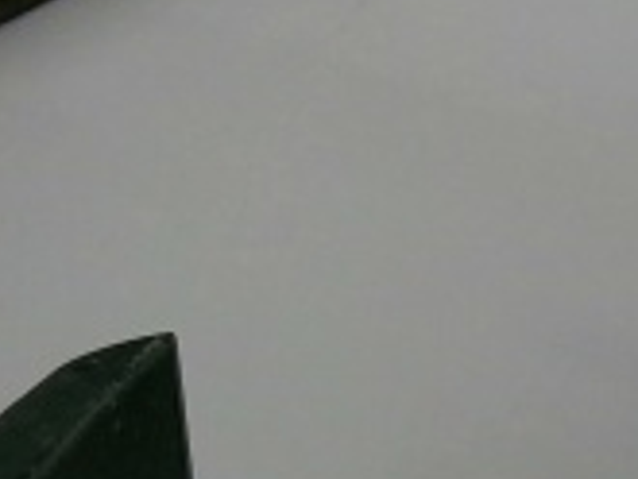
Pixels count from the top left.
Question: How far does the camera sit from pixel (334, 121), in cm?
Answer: about 36.9 cm

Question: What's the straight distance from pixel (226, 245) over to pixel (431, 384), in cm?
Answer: about 10.5 cm

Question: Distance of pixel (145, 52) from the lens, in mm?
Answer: about 451 mm

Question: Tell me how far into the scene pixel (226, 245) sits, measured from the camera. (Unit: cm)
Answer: about 31.8 cm

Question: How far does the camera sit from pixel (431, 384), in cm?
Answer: about 24.6 cm

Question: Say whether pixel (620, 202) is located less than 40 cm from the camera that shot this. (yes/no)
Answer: yes

